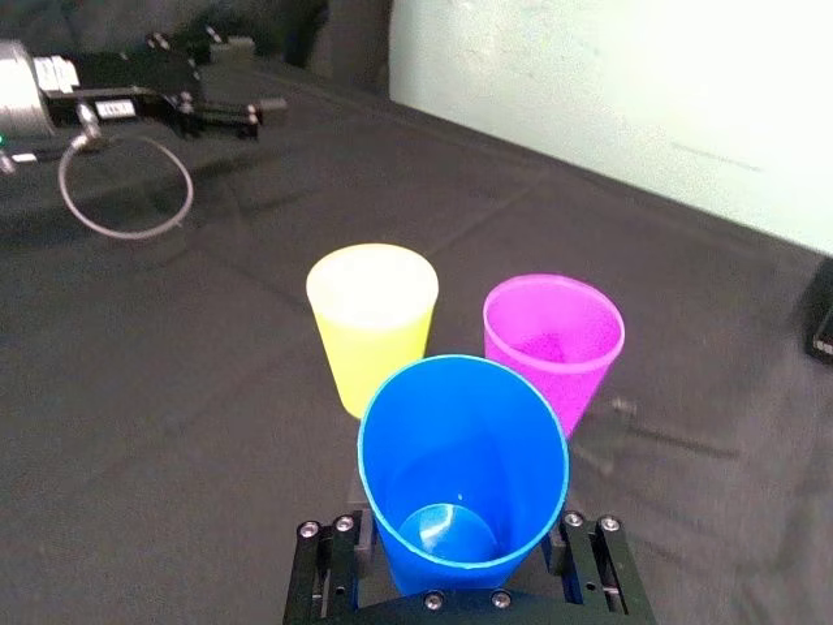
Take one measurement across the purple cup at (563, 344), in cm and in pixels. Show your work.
Real size ≈ 6.6 cm
Edges: (502, 283), (600, 380)
Apparent size = √((600 - 502)² + (380 - 283)²) = 138 px
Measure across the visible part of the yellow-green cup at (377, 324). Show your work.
Real size ≈ 5.7 cm
Edges: (323, 342), (434, 307)
Apparent size = √((434 - 323)² + (342 - 307)²) = 116 px
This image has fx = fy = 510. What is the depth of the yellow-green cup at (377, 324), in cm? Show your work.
Distance = focal length · real size / apparent size = 510 · 5.7 / 116 = 25.1 cm
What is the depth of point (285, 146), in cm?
56.7
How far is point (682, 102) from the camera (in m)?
0.696
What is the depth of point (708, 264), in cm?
41.7
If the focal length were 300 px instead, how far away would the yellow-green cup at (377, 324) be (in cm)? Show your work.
Distance = focal length · real size / apparent size = 300 · 5.7 / 116 = 14.7 cm
